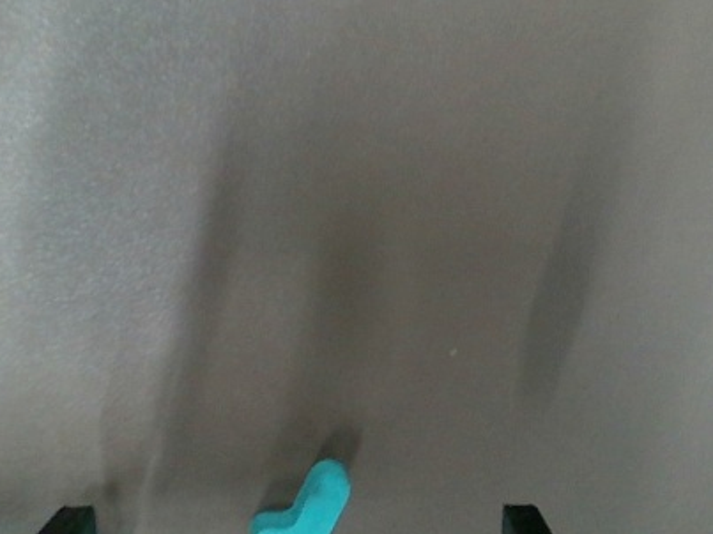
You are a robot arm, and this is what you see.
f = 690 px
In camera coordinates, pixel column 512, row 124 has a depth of 158 mm.
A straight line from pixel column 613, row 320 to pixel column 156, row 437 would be 113 mm long.
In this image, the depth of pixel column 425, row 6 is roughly 150 mm.
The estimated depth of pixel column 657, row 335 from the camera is 173 mm.
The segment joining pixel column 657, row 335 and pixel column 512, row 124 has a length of 65 mm.
